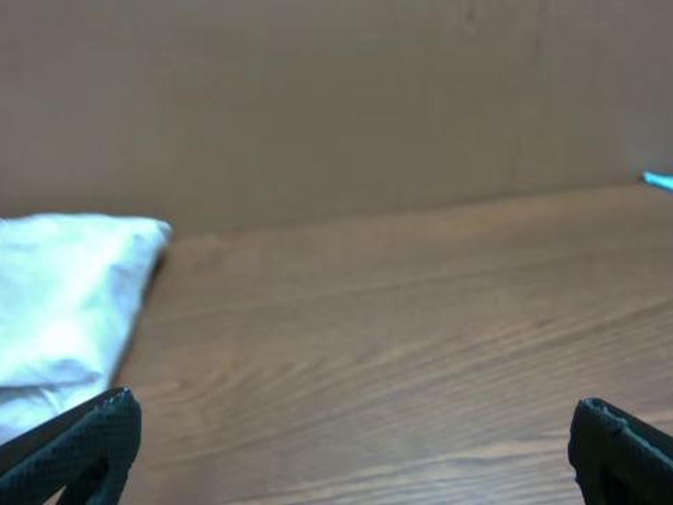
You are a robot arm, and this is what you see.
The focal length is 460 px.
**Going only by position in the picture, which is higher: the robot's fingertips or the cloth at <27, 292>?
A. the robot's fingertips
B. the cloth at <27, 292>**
B. the cloth at <27, 292>

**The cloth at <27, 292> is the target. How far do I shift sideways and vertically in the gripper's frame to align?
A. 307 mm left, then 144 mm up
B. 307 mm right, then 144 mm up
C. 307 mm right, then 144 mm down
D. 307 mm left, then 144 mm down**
D. 307 mm left, then 144 mm down

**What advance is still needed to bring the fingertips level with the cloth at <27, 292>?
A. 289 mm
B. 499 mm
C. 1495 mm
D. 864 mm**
A. 289 mm

